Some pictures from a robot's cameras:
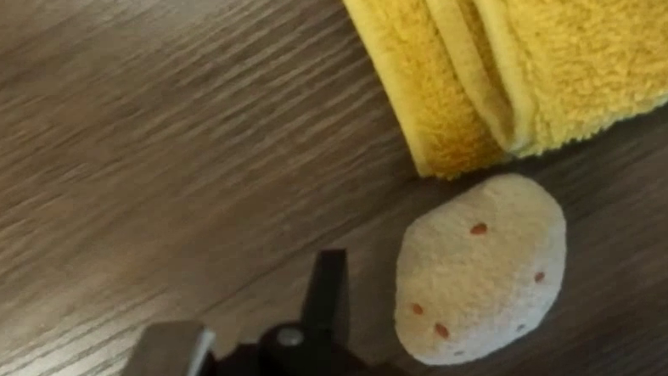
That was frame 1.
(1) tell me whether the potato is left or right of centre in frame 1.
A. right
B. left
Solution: A
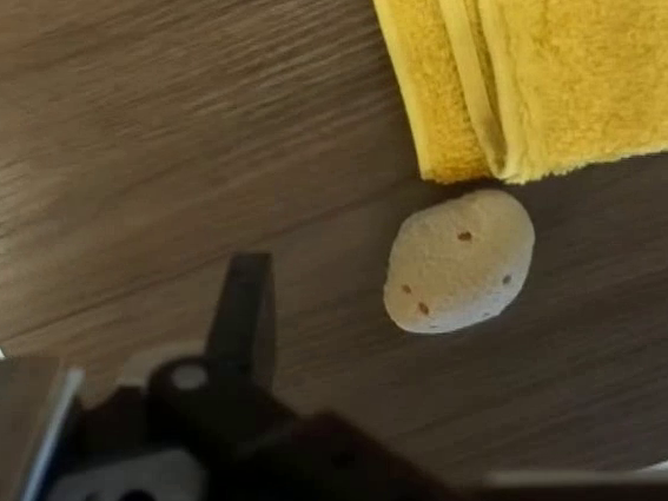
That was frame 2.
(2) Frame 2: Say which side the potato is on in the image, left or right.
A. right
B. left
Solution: A
